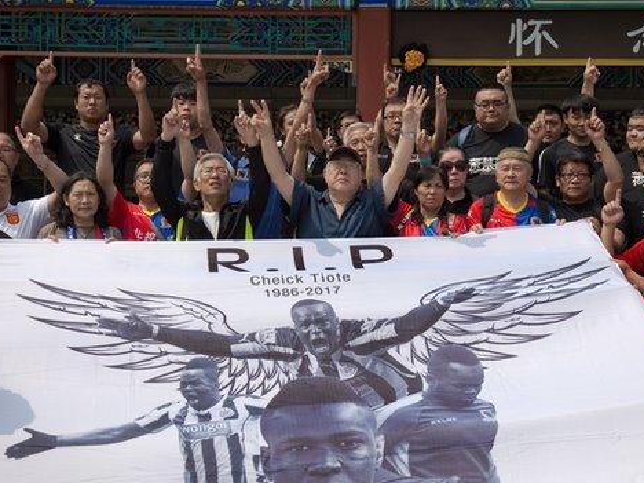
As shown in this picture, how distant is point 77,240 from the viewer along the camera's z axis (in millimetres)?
7401

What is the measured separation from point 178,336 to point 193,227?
3.41ft

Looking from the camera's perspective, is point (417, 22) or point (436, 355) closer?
point (436, 355)

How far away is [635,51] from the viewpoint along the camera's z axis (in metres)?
11.0

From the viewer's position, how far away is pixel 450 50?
35.9 ft

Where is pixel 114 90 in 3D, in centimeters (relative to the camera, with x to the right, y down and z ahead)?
(-188, -137, 1384)

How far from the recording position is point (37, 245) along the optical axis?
23.7 ft

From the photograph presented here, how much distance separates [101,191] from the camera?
773cm

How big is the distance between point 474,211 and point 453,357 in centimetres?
128

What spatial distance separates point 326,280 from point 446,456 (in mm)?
1177

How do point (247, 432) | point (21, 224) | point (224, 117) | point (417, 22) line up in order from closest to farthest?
1. point (247, 432)
2. point (21, 224)
3. point (417, 22)
4. point (224, 117)

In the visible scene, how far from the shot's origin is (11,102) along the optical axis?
465 inches

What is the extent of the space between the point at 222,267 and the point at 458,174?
1.59 meters

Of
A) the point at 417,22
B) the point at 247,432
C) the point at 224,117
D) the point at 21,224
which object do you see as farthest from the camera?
the point at 224,117

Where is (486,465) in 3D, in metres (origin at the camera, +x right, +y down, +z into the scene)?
(0.69, 0.94, 6.37)

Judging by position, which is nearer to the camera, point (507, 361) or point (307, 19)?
point (507, 361)

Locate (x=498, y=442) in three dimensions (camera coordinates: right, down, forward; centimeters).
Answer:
(75, 85, 644)

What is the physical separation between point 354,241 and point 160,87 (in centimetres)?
662

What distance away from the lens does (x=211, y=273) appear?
719 cm

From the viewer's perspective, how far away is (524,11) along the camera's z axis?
35.8 feet

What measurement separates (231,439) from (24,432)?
860 millimetres

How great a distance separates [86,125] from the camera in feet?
29.8
